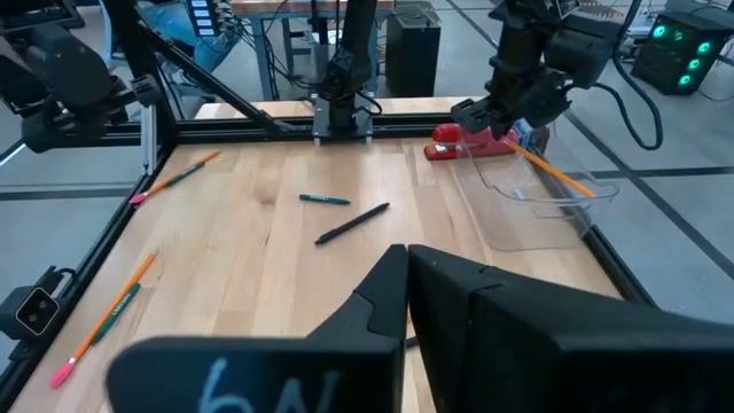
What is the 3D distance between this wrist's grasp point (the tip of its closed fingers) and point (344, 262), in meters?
0.429

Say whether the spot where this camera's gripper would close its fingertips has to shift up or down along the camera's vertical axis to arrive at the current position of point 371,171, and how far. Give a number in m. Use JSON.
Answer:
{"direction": "up", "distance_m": 0.080}

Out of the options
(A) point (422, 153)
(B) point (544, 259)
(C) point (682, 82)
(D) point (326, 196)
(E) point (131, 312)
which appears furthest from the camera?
(C) point (682, 82)

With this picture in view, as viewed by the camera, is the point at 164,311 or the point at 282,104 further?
the point at 282,104

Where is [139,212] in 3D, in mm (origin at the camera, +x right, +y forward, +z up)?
(-376, 614, -15)

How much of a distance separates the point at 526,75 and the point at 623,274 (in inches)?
11.71

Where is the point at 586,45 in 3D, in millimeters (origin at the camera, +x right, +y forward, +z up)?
(254, 423, 182)

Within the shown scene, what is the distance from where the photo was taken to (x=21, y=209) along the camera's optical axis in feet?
6.273

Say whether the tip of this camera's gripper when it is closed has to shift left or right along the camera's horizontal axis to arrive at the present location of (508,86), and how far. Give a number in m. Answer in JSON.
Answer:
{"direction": "right", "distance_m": 0.187}

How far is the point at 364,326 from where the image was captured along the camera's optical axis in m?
0.063

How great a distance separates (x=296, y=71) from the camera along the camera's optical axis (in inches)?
129.37

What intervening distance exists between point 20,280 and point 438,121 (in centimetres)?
181.2

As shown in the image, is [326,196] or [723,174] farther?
[723,174]

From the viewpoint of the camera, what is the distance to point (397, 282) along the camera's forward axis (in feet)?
0.270

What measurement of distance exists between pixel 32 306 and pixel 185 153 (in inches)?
15.64

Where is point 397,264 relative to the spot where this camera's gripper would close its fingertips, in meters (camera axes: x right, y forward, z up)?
(-0.002, -0.014, 0.003)

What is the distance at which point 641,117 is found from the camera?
279.8cm

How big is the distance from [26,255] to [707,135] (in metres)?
4.072

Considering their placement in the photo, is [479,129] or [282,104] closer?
[479,129]

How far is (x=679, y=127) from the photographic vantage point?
2685mm

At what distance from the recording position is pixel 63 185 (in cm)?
209.8

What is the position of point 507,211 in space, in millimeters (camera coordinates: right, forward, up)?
(235, 614, -13)

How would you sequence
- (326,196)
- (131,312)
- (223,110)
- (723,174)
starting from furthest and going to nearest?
1. (723,174)
2. (223,110)
3. (326,196)
4. (131,312)

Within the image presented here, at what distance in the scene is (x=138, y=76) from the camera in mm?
692

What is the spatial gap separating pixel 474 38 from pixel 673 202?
2.741 metres

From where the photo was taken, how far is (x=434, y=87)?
9.522 ft

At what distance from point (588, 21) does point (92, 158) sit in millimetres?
2754
